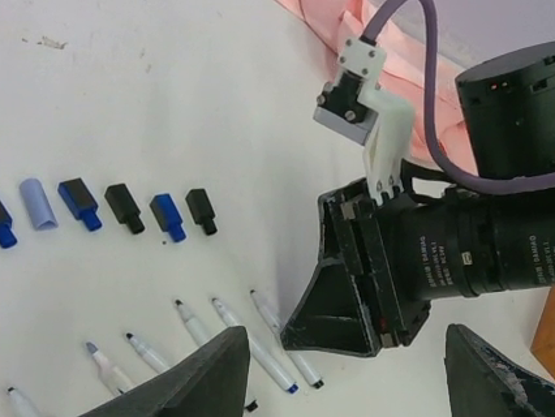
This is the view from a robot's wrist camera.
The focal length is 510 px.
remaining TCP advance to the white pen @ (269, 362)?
9.2cm
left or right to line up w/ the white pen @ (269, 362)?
left
